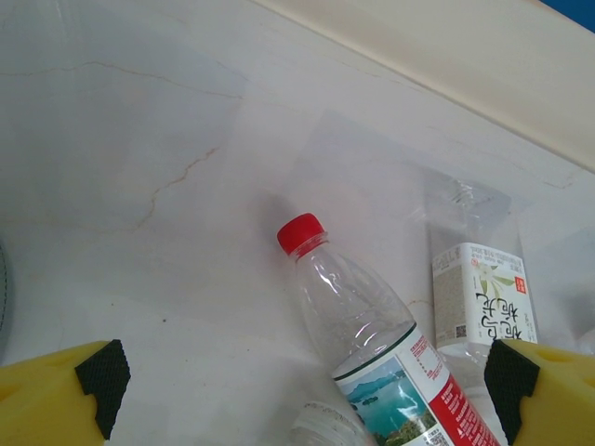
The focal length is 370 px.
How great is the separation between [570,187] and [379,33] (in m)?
0.323

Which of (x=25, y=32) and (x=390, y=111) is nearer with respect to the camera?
(x=25, y=32)

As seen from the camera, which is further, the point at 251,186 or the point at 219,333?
the point at 251,186

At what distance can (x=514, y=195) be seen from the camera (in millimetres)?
428

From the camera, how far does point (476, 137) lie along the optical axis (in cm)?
45.5

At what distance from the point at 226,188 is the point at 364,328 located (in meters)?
0.151

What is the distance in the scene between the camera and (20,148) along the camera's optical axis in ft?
0.820

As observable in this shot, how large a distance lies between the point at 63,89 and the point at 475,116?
1.510ft

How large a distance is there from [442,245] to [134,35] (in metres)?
0.348

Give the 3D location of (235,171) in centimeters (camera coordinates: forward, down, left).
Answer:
(30.4, -4.2, 5.2)

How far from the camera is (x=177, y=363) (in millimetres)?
223

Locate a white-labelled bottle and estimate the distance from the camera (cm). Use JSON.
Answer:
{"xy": [479, 296], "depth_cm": 27.2}

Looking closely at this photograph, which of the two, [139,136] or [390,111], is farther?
[390,111]

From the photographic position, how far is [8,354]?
0.194 meters

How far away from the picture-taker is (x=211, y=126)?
0.317 meters

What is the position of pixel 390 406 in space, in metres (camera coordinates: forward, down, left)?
(0.209, 0.106, -0.053)

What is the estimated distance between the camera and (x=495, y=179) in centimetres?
42.9

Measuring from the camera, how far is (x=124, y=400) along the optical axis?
205 mm
